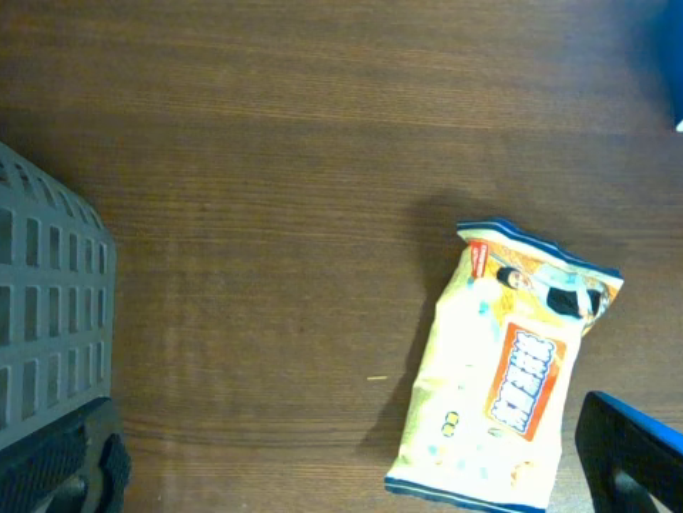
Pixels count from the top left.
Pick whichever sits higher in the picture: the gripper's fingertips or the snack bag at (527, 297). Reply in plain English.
In the picture, the snack bag at (527, 297) appears higher than the gripper's fingertips.
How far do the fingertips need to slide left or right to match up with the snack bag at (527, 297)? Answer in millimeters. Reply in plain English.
The lateral move that lines the hand up with the snack bag at (527, 297) is 127 mm to the right.
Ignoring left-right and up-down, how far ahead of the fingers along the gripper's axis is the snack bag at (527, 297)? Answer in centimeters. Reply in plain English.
The along-axis distance from the fingertips to the snack bag at (527, 297) works out to 22.1 cm.
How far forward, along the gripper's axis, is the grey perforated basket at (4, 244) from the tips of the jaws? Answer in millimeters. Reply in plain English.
In the gripper's forward direction, the gap from the tips to the grey perforated basket at (4, 244) measures 113 mm.
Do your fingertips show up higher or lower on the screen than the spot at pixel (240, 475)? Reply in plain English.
The fingertips are higher in the photo.
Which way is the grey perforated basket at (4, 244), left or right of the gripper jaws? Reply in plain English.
To bring the tool in line with the grey perforated basket at (4, 244), nudge it left.
